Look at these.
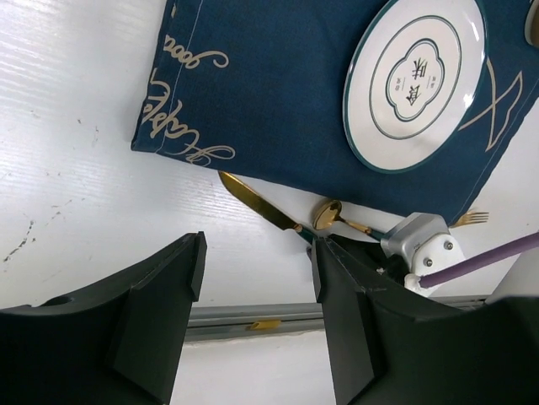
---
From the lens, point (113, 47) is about 21.3 cm away.
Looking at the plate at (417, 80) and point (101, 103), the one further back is the plate at (417, 80).
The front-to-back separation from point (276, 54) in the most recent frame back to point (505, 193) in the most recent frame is 26.8 cm.
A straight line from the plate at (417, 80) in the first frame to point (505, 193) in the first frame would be 32.1 cm long.
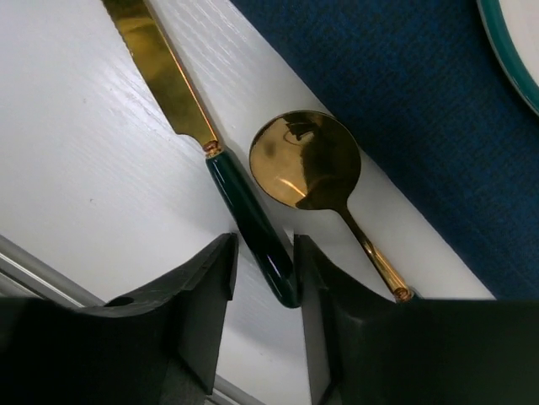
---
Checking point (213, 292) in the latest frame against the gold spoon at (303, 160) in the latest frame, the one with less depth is point (213, 292) in the latest frame.
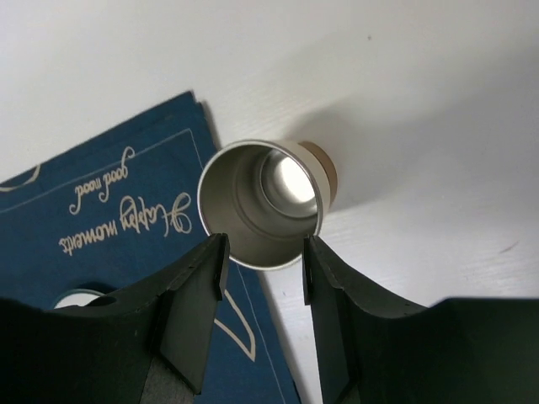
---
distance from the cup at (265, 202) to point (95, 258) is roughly 22.5 cm
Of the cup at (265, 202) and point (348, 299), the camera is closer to point (348, 299).
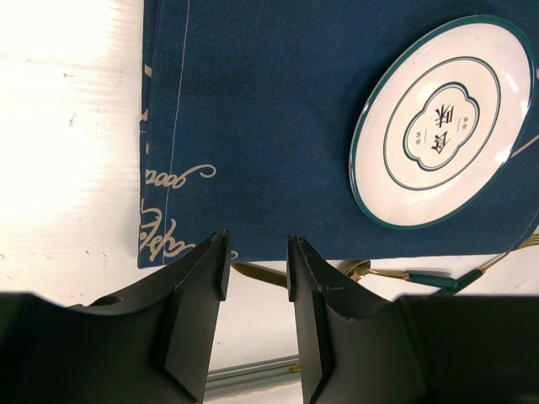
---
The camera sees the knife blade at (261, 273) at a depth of 30.9 cm.
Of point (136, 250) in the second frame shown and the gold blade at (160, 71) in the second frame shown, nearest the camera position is the gold blade at (160, 71) in the second frame shown.
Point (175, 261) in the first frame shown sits 11.5 cm from the camera.
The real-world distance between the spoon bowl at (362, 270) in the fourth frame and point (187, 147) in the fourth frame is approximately 22.7 cm.
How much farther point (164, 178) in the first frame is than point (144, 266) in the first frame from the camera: 16.7 cm.
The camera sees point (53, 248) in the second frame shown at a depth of 16.4 cm.
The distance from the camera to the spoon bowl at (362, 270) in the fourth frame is 35.0 cm.
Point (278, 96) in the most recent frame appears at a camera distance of 22.5 cm.
